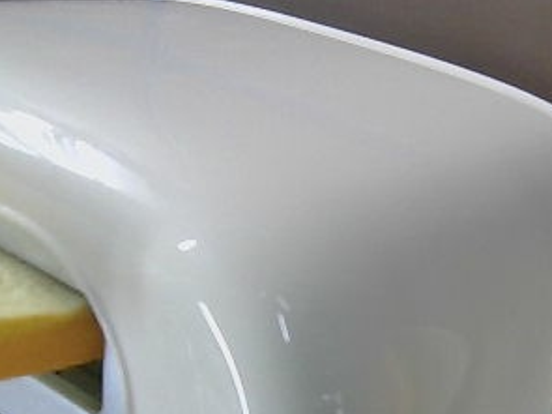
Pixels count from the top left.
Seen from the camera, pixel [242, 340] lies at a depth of 14.7 cm.
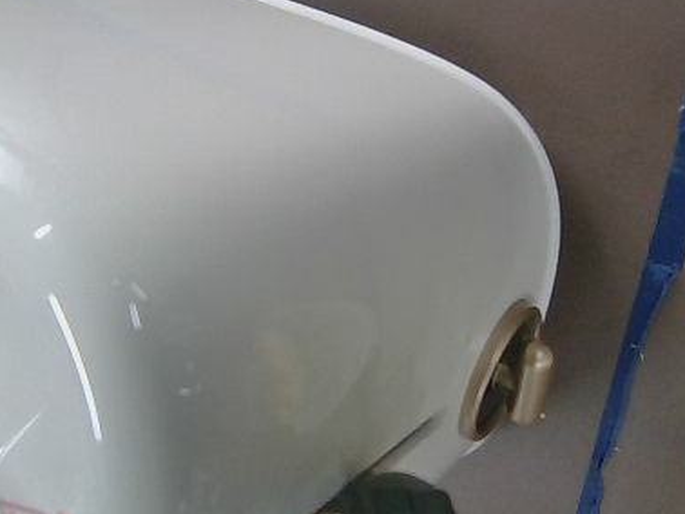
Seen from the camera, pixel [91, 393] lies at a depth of 12.8 cm.
